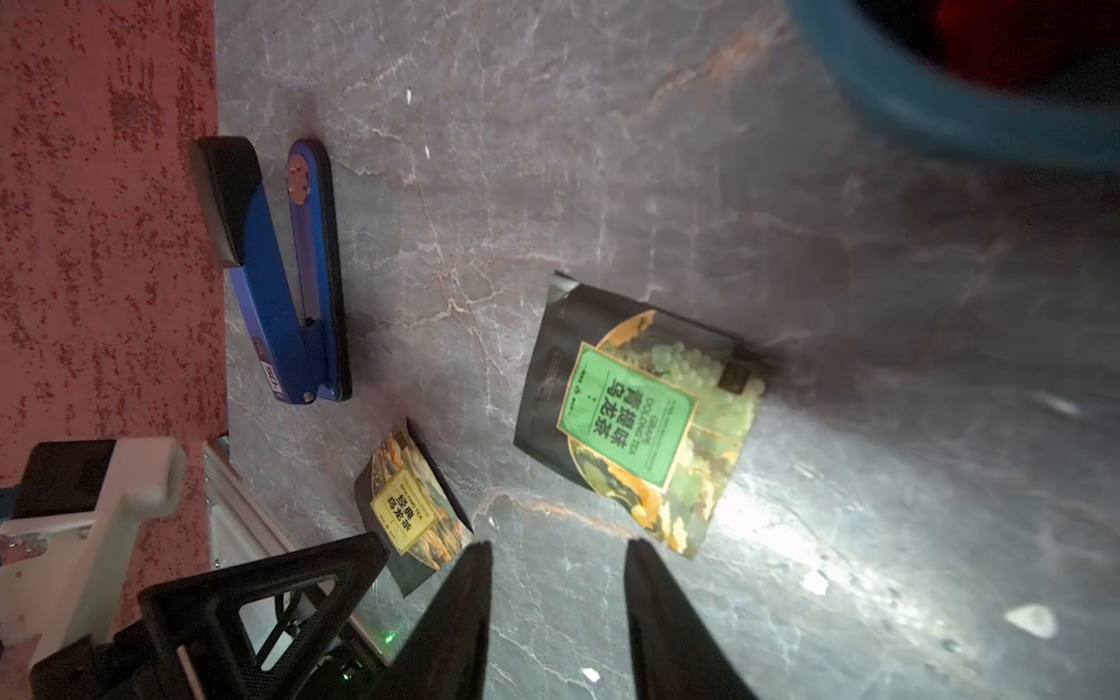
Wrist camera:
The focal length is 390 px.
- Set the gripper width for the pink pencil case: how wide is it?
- no pink pencil case visible
